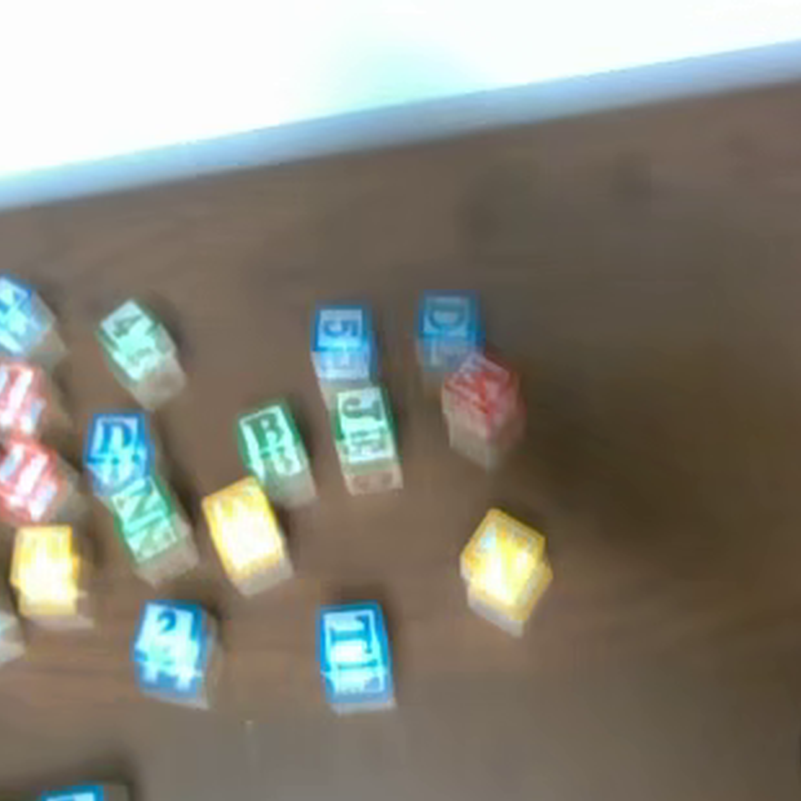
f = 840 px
**Question:** What's the range from the camera to the blue cube @ (117,453)? Give it in inches. No need to be exact. Use a full sentence.
**Answer:** From the viewpoint of this photo, the blue cube @ (117,453) is 17in away.

